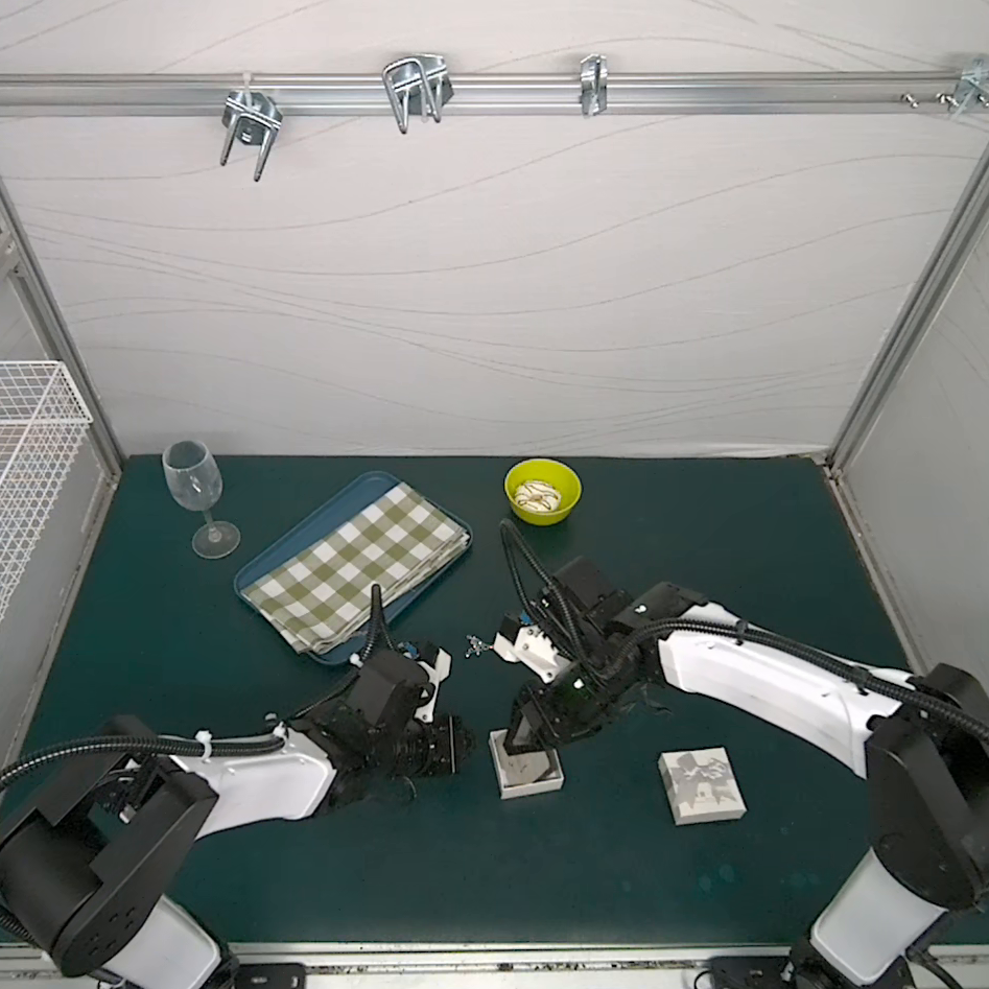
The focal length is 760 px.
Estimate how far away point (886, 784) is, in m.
0.468
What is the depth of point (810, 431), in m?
1.236
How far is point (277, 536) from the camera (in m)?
1.124
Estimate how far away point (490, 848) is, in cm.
86.1
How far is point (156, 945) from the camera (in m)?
0.557
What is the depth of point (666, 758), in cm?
89.1
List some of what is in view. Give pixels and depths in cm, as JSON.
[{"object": "blue rectangular tray", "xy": [316, 530], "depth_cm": 114.1}, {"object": "green checked cloth", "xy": [318, 599], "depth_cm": 105.9}, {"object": "yellow-green plastic bowl", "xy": [565, 479], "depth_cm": 116.5}, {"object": "white striped item in bowl", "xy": [537, 495], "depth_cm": 115.4}, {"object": "clear wine glass", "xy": [191, 473], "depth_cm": 99.7}]
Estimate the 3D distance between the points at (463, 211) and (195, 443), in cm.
45.4
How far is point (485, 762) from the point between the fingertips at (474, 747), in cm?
3.1
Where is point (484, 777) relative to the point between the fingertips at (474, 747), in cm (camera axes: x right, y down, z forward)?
1.1, 3.9, 1.0
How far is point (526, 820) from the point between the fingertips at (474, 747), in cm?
10.0
